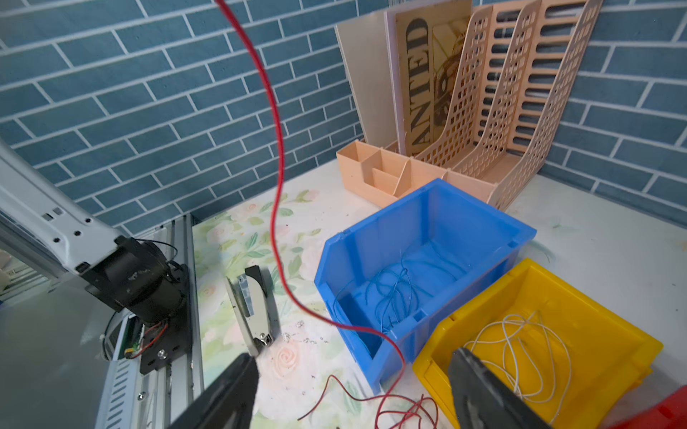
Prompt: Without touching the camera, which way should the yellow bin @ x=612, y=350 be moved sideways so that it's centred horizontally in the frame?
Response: Left.

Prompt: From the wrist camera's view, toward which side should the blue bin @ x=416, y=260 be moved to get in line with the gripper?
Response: Left.

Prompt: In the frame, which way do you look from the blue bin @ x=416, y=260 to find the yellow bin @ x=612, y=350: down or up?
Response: Down.

